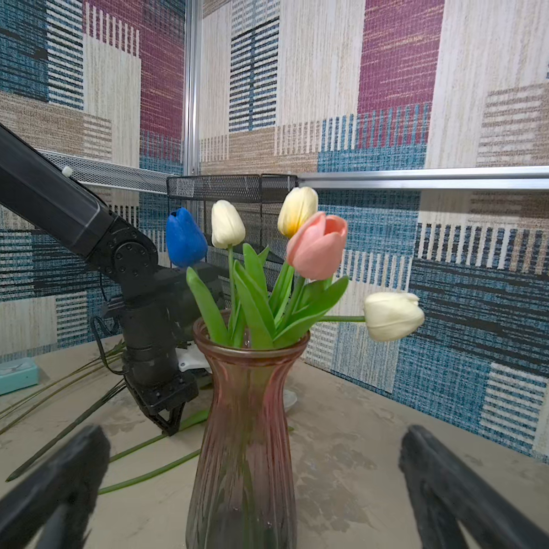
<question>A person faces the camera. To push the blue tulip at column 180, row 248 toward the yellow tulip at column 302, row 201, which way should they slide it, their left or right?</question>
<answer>Left.</answer>
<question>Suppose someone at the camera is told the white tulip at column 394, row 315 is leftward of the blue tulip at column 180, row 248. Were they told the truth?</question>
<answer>No.</answer>
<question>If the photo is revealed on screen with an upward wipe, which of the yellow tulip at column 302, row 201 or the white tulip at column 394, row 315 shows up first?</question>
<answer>The white tulip.</answer>
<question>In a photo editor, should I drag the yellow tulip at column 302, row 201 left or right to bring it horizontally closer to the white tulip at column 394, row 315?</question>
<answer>Right.</answer>
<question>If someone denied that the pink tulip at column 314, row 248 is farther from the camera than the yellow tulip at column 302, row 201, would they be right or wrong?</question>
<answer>Right.</answer>
